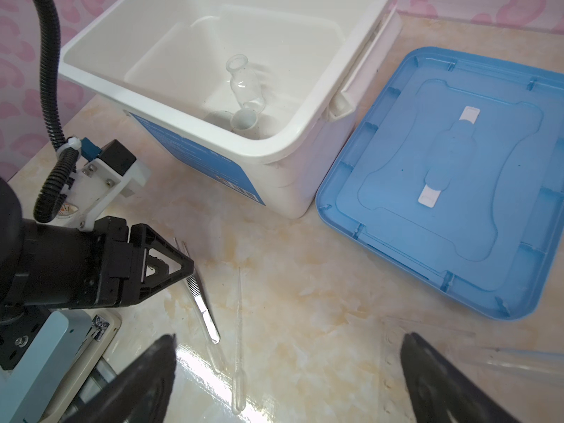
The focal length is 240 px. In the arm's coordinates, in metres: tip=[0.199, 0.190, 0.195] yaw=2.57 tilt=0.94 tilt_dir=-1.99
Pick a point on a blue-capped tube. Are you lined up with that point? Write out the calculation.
Blue-capped tube: at (537, 362)
Where the gripper would land if lowered straight down: (319, 341)
Gap right in the picture ≈ 0.202 m
Gap up in the picture ≈ -0.018 m
Picture right, in the arm's axes = (cos(yaw), sin(yaw)) = (cos(2.57), sin(2.57)) = (-0.841, 0.541)
Picture up, in the arm's axes = (-sin(yaw), cos(yaw)) = (-0.541, -0.841)
Move = gap right × picture right + gap up × picture up = 0.202 × (-0.841, 0.541) + (-0.018) × (-0.541, -0.841) = (-0.160, 0.124) m
New position = tip + move = (0.199, 0.190) + (-0.160, 0.124) = (0.039, 0.314) m
Distance to move = √((-0.160)² + 0.124²) = 0.202 m
Lined up (within 0.02 m)? 0.202 ≥ 0.02, so no
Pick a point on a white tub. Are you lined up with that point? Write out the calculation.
White tub: at (291, 175)
Where the gripper would land if lowered straight down: (319, 341)
Gap right in the picture ≈ -0.010 m
Gap up in the picture ≈ 0.132 m
Picture right, in the arm's axes = (cos(yaw), sin(yaw)) = (cos(2.57), sin(2.57)) = (-0.841, 0.541)
Picture up, in the arm's axes = (-sin(yaw), cos(yaw)) = (-0.541, -0.841)
Move = gap right × picture right + gap up × picture up = -0.010 × (-0.841, 0.541) + 0.132 × (-0.541, -0.841) = (-0.063, -0.116) m
New position = tip + move = (0.199, 0.190) + (-0.063, -0.116) = (0.136, 0.074) m
Distance to move = √((-0.063)² + (-0.116)²) = 0.132 m
Lined up (within 0.02 m)? 0.132 ≥ 0.02, so no
